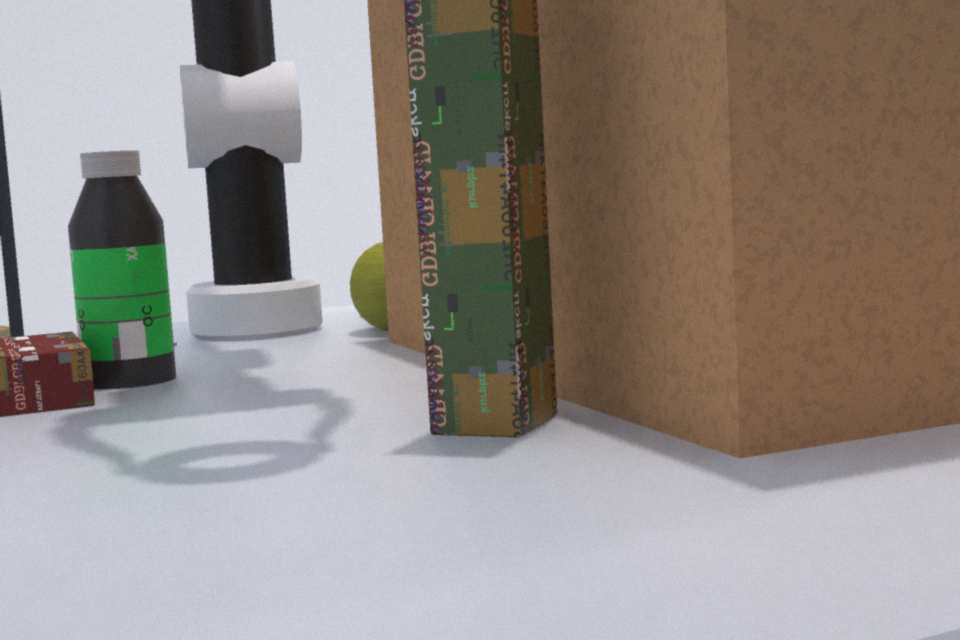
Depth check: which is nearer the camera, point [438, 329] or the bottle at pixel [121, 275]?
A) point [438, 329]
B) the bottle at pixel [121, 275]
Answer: A
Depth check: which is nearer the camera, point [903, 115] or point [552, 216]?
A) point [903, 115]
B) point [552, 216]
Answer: A
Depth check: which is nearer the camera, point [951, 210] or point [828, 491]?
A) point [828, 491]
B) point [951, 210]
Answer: A
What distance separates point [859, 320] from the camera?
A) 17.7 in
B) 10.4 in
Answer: A
